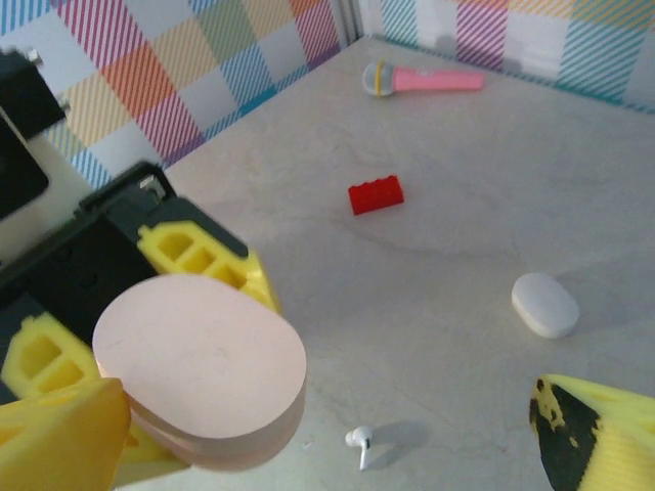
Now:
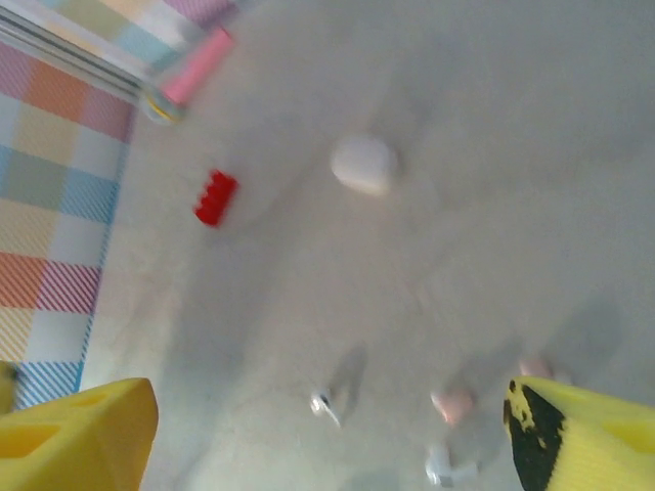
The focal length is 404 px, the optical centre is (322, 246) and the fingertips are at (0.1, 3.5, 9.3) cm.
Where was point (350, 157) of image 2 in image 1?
[534, 285]
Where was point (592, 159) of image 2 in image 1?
out of view
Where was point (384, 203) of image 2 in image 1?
[531, 342]
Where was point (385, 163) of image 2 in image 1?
[568, 320]
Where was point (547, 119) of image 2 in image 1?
out of view
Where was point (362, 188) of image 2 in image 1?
[524, 317]
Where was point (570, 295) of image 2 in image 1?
out of view
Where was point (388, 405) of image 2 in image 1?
out of view
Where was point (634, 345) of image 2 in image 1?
out of view
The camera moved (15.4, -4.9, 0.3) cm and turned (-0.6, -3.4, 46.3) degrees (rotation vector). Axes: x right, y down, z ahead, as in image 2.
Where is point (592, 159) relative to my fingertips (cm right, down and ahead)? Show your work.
Match in image 1: out of view, so can't triangulate
Estimated depth ~ 24.0 cm
Right of the camera ~ 16.2 cm
Down from the camera ~ -5.3 cm
Offset = (right, down, depth) - fingertips = (16.2, -5.3, 24.0) - (0.1, 3.5, 9.3) = (16.1, -8.8, 14.7) cm
Between the fingers? no
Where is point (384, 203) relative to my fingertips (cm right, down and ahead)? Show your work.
Match in image 1: (531, 342)
Lens distortion: small
With the camera's turn undone = (531, 342) rotated by (0.6, 3.4, -46.3) degrees = (564, 145)
Shift in x = 564 - 384 = 180 px
Pixels from centre = 564 - 322 = 242 px
Depth = (focal length * move right - pixels from centre * move ahead) / shift = (404 * 15.4 - 242 * 0.3) / 180 = (6221.6 - 72.6) / 180 = 6149 / 180 = 34.2 cm
Right of the camera = (x - centre x) * depth / focal length = (384 - 322) * 34.2 / 404 = 5.2 cm
Down from the camera = (y - centre y) * depth / focal length = (203 - 246) * 34.2 / 404 = -3.6 cm
Offset = (right, down, depth) - fingertips = (5.2, -3.6, 34.2) - (0.1, 3.5, 9.3) = (5.1, -7.1, 24.9) cm
Between the fingers? no
